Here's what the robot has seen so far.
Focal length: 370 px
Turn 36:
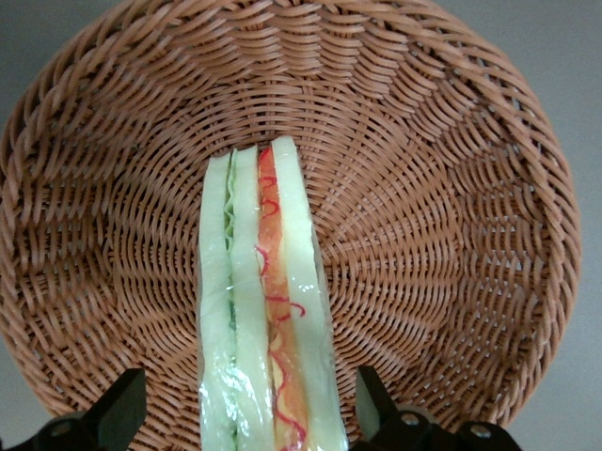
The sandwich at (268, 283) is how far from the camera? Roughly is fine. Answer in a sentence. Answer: The estimated depth of the sandwich at (268, 283) from the camera is 15 centimeters.
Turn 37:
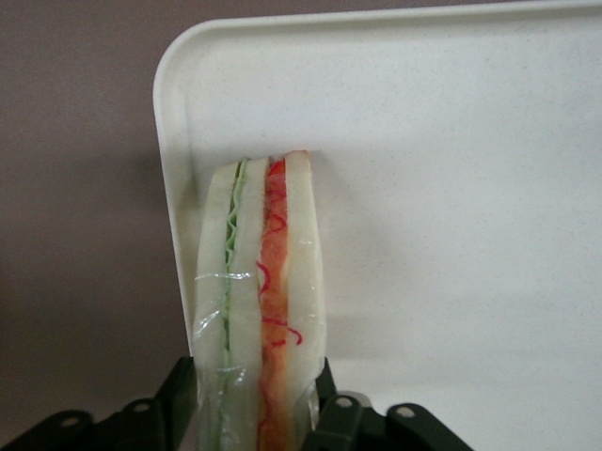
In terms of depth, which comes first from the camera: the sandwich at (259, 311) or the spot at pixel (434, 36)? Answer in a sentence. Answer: Of the two, the sandwich at (259, 311) and the spot at pixel (434, 36), the one nearest the camera is the sandwich at (259, 311).
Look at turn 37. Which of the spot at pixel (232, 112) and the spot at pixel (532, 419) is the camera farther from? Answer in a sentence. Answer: Comparing the spot at pixel (532, 419) and the spot at pixel (232, 112), the more distant object is the spot at pixel (532, 419).
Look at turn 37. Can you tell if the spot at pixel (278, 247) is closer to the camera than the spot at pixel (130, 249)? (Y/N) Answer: Y
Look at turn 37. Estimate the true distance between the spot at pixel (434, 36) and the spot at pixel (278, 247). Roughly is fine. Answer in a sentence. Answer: The spot at pixel (278, 247) lies at a distance from the spot at pixel (434, 36) of about 12 centimeters.
